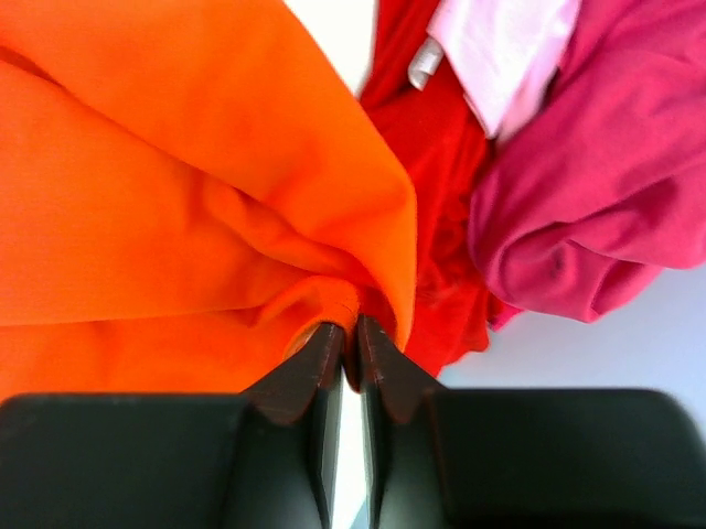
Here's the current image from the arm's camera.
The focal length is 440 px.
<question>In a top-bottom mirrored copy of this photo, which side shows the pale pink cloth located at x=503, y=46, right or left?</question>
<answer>right</answer>
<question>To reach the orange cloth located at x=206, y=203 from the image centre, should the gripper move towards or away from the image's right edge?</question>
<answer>away from</answer>
